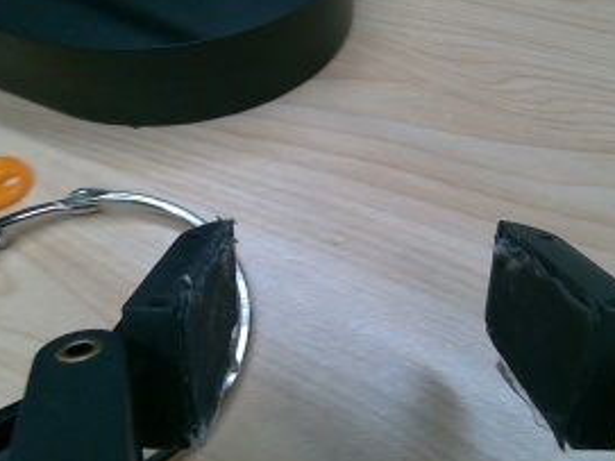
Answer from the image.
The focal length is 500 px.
Given pixel (302, 437) and pixel (568, 5), the farther one from the lens is pixel (568, 5).
Of pixel (305, 153) and pixel (293, 371), the camera is farther from pixel (305, 153).
A straight line from pixel (568, 5) to pixel (391, 162) would be 13 cm long.
Seen from the camera, pixel (391, 162) lies at a depth of 16 cm.
From the lens, pixel (178, 164) is about 16 cm away.
The range from the camera to pixel (128, 189) is 16 cm.
The straight-line distance between pixel (293, 371) and pixel (128, 189) is 8 cm.
The direct distance between pixel (305, 153) and pixel (302, 437) works out to 9 cm.
